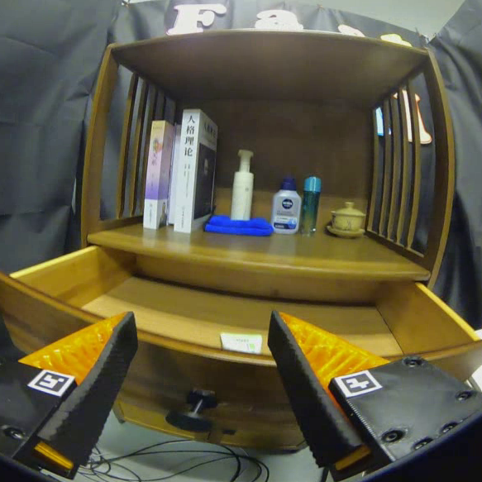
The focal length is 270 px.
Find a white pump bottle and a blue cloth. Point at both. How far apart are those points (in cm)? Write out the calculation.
White pump bottle: at (241, 178), depth ~ 57.7 cm
Blue cloth: at (256, 226), depth ~ 52.3 cm
Difference across the image ~ 11.5 cm
Depth difference = 57.7 - 52.3 = 5.4 cm
Straight-line distance = sqrt(difference across the image**2 + depth difference**2) = sqrt(11.5**2 + 5.4**2) = 12.7 cm
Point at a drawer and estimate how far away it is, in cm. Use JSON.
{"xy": [91, 283], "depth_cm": 38.8}
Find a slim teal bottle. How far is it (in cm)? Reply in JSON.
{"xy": [312, 187], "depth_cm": 54.3}
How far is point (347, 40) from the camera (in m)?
0.30
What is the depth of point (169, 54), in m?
0.41
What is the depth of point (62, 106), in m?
0.84
